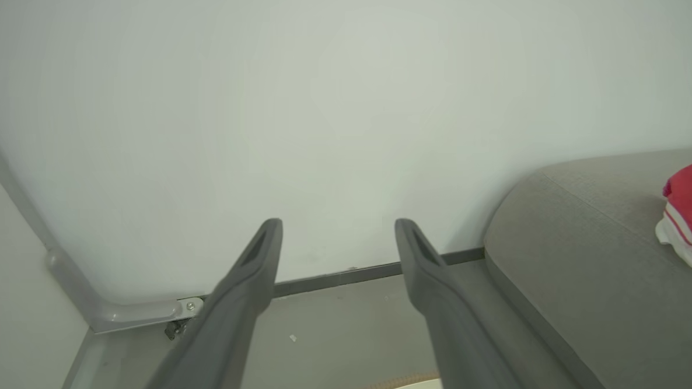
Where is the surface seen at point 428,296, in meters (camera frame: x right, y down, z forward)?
(0.024, 0.029, 0.083)

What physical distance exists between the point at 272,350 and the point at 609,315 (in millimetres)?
589

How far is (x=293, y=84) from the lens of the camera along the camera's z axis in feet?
1.376

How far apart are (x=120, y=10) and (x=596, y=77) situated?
2.580ft

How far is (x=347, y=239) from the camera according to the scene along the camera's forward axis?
2.083 ft

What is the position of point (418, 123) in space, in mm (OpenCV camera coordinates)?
(130, -126, 508)

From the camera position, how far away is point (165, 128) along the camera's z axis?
41.0 cm

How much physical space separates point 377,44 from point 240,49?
0.636 feet

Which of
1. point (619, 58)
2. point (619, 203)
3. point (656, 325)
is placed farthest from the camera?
point (619, 58)

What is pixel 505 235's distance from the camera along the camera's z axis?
619 millimetres

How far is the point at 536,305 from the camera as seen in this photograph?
55.8 centimetres

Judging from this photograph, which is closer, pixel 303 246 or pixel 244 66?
pixel 244 66

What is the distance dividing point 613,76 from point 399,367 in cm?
71.6

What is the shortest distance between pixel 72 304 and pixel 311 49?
1.943 ft

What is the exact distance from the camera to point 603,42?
1.603 ft

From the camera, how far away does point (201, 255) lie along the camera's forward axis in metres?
0.559

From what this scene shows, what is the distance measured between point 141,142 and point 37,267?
25.6 centimetres

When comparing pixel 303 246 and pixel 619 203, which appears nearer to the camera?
pixel 619 203

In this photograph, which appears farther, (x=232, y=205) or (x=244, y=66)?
(x=232, y=205)

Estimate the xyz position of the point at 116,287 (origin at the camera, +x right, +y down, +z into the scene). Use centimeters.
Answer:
(-45.2, 18.5, 55.0)

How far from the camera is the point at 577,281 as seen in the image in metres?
0.467

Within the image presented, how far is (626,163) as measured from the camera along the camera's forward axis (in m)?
0.532

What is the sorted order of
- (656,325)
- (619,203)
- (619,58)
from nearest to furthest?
(656,325) → (619,203) → (619,58)
